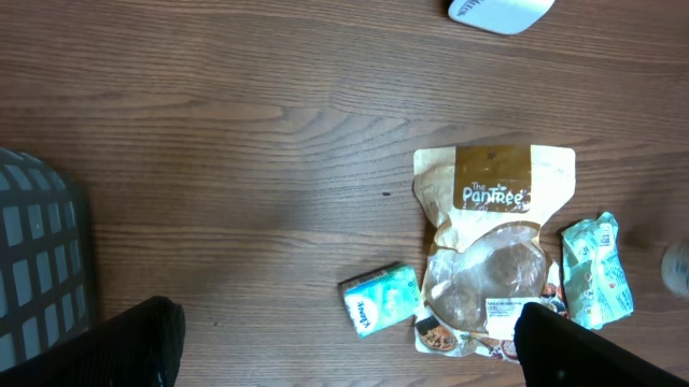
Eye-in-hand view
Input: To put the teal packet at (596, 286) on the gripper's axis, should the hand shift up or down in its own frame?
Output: Down
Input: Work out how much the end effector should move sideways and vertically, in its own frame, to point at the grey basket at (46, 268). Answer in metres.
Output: Left 0.204 metres, down 0.077 metres
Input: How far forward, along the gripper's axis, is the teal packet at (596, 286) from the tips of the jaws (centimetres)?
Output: 23.5 centimetres
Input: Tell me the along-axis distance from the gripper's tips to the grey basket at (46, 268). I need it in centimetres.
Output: 11.8 centimetres
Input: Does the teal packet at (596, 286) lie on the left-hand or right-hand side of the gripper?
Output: Right
